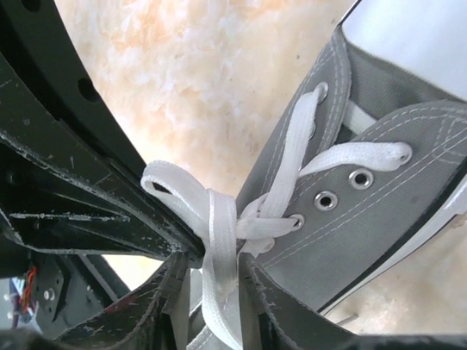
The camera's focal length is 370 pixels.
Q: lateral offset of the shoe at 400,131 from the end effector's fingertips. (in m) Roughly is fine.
0.07 metres to the right.
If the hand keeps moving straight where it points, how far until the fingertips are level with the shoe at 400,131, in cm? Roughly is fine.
3 centimetres.
